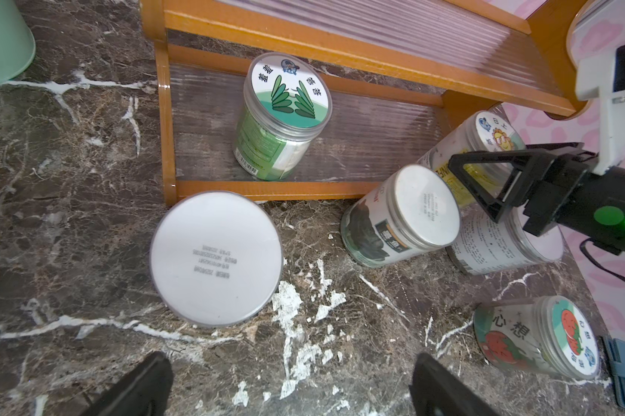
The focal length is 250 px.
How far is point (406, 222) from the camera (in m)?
0.233
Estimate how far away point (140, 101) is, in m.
0.285
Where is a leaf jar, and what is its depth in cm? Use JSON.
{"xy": [286, 114], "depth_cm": 21.6}
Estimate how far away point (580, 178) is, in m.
0.198
